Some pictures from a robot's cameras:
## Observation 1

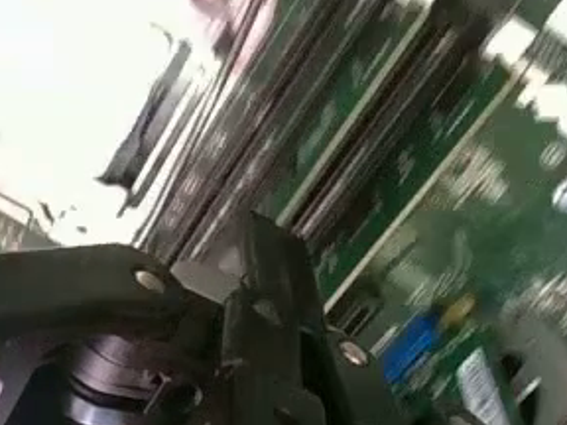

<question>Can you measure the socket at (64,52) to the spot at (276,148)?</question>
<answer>It comes to 5 cm.</answer>
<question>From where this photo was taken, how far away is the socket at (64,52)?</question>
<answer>I'd say 18 cm.</answer>
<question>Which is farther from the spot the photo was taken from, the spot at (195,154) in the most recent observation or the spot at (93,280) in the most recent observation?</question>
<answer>The spot at (195,154) in the most recent observation, I'd say.</answer>
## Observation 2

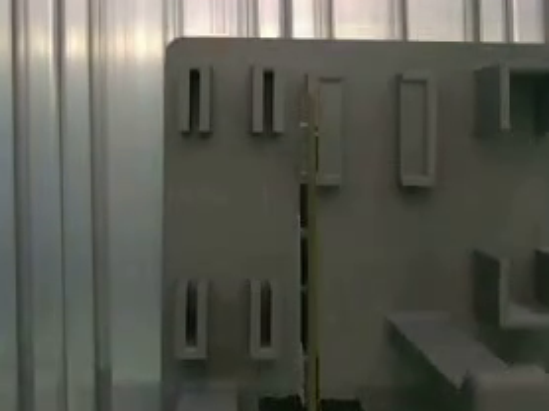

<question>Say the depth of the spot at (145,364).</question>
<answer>The depth is 41 cm.</answer>
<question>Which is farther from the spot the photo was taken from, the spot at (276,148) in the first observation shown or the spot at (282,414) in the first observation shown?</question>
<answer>That's the spot at (276,148) in the first observation shown.</answer>
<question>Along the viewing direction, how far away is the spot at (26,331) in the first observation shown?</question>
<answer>Estimated at 9 cm.</answer>
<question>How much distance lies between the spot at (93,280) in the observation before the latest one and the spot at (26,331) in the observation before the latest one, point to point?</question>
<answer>About 2 cm apart.</answer>
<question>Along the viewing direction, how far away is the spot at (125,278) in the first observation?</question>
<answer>Around 11 cm.</answer>
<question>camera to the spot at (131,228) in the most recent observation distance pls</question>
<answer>Roughly 41 cm from the viewpoint.</answer>
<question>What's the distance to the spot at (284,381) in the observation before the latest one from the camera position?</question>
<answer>About 10 cm.</answer>
